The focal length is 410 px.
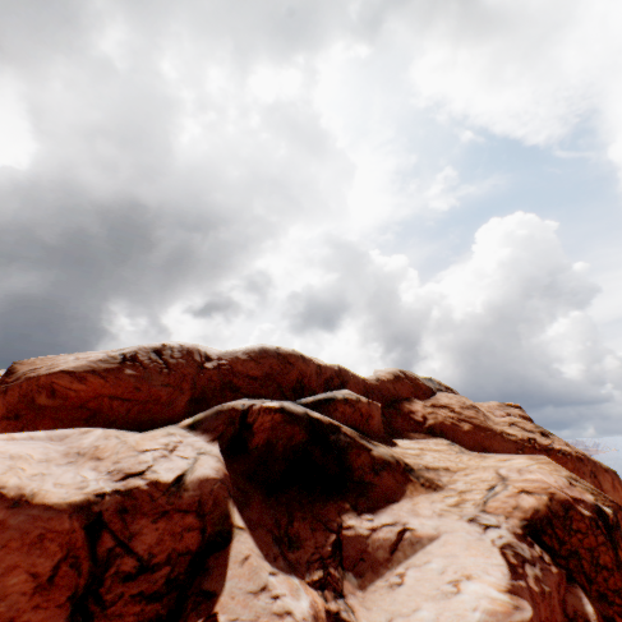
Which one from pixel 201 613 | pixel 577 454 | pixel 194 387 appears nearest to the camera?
pixel 201 613

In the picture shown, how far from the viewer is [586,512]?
1705 cm

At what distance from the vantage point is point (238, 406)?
2135 cm

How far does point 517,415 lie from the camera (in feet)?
147

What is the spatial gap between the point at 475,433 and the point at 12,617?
2780 centimetres

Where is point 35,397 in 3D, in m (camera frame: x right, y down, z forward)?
(-14.50, 4.55, 23.10)

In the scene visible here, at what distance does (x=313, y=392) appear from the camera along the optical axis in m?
27.9

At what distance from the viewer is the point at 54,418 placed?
2288 centimetres

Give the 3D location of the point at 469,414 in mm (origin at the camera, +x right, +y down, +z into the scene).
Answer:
(12848, 8328, 33018)

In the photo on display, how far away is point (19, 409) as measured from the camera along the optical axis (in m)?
23.4

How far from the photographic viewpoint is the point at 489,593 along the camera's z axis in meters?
12.7

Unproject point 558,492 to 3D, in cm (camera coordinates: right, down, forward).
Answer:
(1079, 785, 1785)

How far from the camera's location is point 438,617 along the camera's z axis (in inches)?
492

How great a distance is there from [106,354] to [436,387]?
27.5 meters

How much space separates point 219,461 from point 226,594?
5.65m

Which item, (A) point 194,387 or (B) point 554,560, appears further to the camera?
(A) point 194,387

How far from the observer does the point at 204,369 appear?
26632 millimetres

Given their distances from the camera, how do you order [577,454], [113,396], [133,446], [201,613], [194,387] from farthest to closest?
[577,454] → [194,387] → [113,396] → [133,446] → [201,613]

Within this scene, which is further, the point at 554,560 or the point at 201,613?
the point at 554,560

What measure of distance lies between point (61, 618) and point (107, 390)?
40.0ft

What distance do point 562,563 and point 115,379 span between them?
22397 mm

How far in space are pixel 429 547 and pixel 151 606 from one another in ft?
31.3

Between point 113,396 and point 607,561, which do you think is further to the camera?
point 113,396
